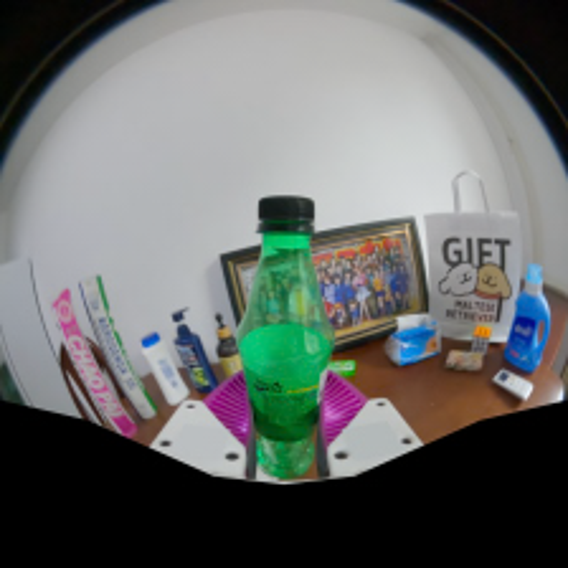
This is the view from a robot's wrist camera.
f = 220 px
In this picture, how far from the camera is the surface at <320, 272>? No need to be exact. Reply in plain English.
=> From where the picture was taken, the surface at <320, 272> is about 630 mm away.
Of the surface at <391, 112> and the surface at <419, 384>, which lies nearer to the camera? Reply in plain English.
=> In the depth comparison of the surface at <391, 112> and the surface at <419, 384>, the closer one is the surface at <419, 384>.
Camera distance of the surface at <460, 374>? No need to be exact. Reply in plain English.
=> The photo places the surface at <460, 374> at a depth of 354 mm.
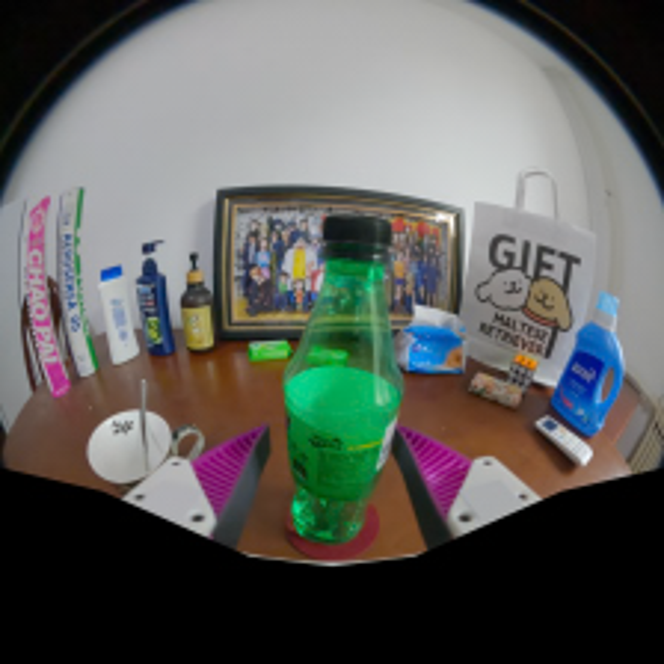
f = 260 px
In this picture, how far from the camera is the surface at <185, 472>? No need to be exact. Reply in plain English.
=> From where the picture was taken, the surface at <185, 472> is about 85 mm away.
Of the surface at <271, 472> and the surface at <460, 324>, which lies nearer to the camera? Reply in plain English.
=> In the depth comparison of the surface at <271, 472> and the surface at <460, 324>, the closer one is the surface at <271, 472>.
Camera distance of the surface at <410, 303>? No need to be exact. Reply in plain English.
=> The photo places the surface at <410, 303> at a depth of 627 mm.
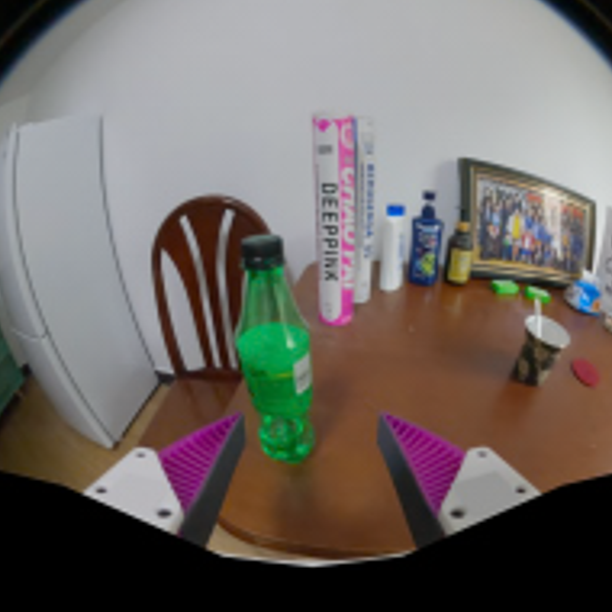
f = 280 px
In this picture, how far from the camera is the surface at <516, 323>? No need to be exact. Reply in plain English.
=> From where the picture was taken, the surface at <516, 323> is about 511 mm away.
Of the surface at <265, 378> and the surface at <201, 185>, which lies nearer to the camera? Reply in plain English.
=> In the depth comparison of the surface at <265, 378> and the surface at <201, 185>, the closer one is the surface at <265, 378>.
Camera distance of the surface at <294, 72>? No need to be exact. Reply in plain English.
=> The photo places the surface at <294, 72> at a depth of 623 mm.
